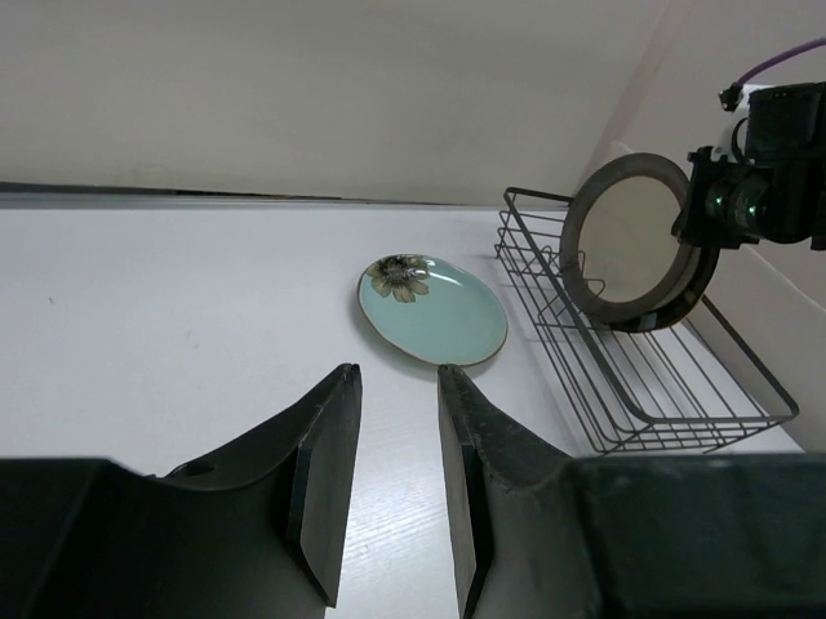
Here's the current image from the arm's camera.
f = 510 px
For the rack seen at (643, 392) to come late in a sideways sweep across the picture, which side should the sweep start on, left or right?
left
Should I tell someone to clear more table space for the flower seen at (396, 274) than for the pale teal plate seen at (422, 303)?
no
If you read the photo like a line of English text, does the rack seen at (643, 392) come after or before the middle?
after
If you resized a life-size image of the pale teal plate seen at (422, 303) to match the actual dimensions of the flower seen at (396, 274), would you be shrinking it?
yes
